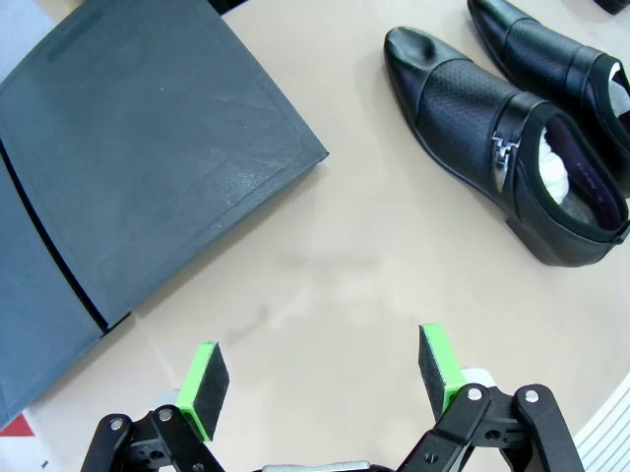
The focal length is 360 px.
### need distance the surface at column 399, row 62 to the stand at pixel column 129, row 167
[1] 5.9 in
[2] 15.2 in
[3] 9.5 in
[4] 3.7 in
[3]

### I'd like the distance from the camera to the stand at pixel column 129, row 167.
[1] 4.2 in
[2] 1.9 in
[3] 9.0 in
[3]

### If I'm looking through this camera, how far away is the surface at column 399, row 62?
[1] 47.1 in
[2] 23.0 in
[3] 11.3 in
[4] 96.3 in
[3]

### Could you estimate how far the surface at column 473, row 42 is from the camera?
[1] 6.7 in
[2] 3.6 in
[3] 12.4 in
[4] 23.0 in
[3]

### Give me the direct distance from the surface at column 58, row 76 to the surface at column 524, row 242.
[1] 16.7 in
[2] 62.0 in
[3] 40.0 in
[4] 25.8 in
[1]

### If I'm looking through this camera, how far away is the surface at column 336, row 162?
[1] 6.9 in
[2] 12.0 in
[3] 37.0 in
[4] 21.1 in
[2]

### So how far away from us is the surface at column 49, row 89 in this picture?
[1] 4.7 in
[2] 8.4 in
[2]

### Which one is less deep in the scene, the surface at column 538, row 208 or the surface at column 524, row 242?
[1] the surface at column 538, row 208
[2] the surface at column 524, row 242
[1]

